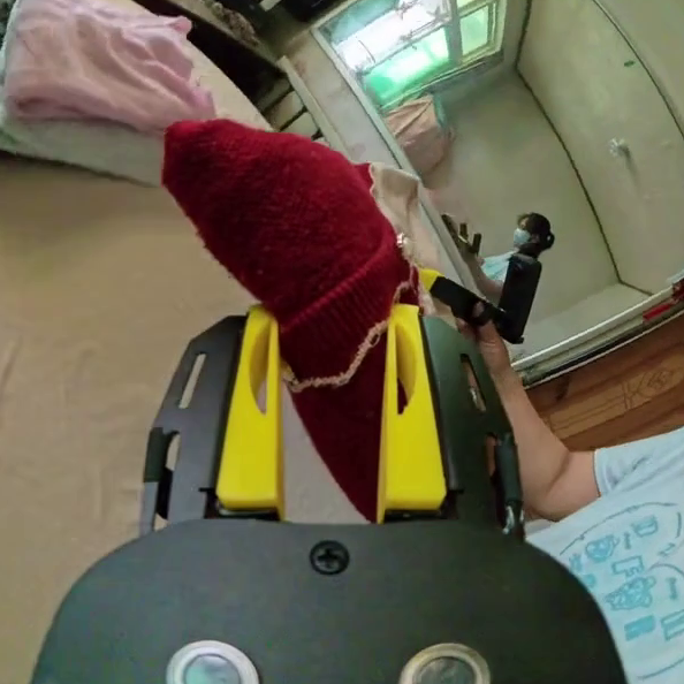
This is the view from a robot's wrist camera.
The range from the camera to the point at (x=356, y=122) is 1222 millimeters.
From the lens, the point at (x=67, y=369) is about 234 millimeters away.
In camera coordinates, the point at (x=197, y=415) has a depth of 79 millimeters.
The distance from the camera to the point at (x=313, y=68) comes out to 1183 millimeters.
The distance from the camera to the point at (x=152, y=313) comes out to 338 millimeters.
